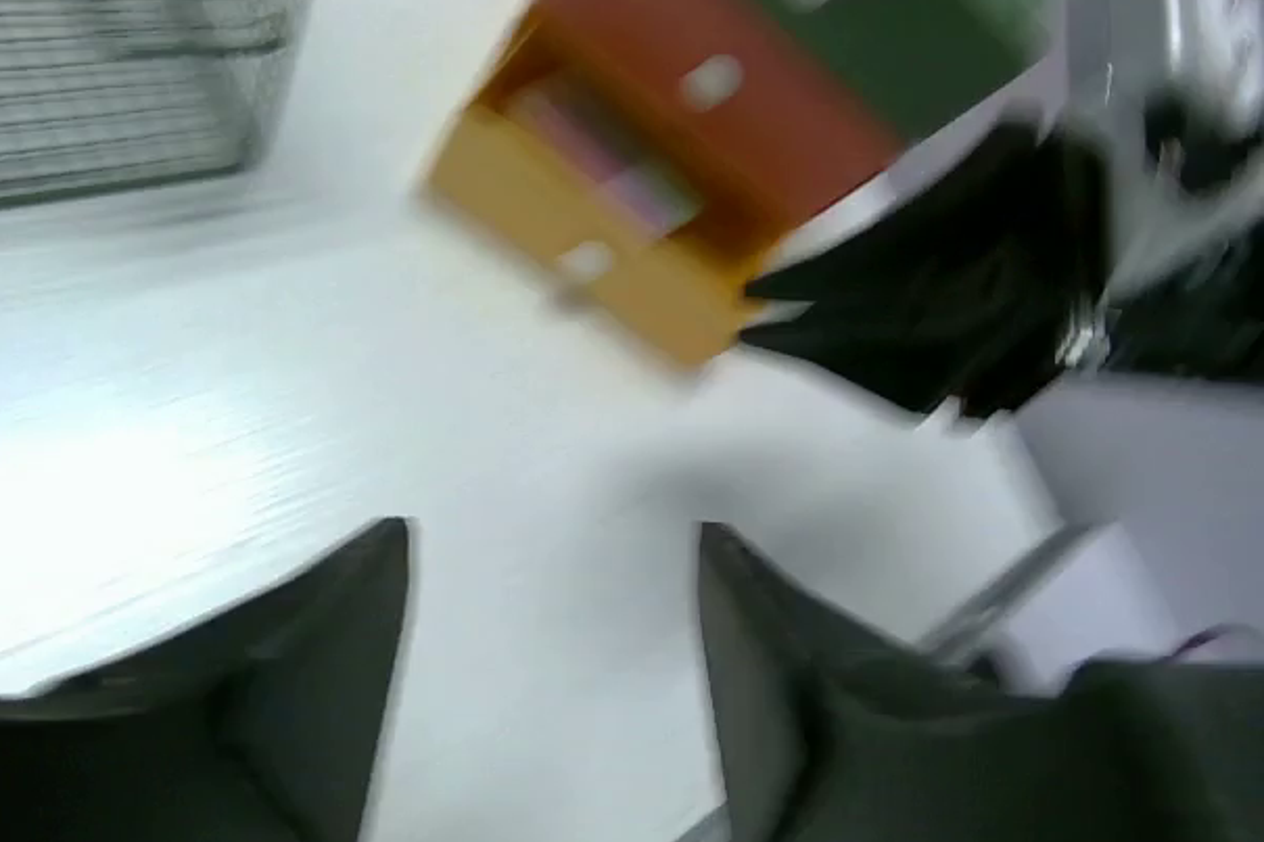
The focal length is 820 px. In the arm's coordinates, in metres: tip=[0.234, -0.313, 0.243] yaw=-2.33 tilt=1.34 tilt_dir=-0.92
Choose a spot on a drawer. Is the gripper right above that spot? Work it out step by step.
Drawer: pixel (640, 5)
Spot straight below the gripper: (265, 677)
Offset right in the picture ≈ 0.096 m
Offset up in the picture ≈ 0.301 m
Picture right, in the arm's axes = (cos(yaw), sin(yaw)) = (cos(-2.33), sin(-2.33)) = (-0.688, -0.725)
Picture up, in the arm's axes = (-sin(yaw), cos(yaw)) = (0.725, -0.688)
Move = offset right · picture right + offset up · picture up = 0.096 · (-0.688, -0.725) + 0.301 · (0.725, -0.688) = (0.152, -0.277) m
Goal = tip + move = (0.234, -0.313) + (0.152, -0.277) = (0.386, -0.590) m
Length of the move = √(0.152² + (-0.277)²) = 0.316 m
Lined up (within 0.02 m)? 0.316 ≥ 0.02, so no
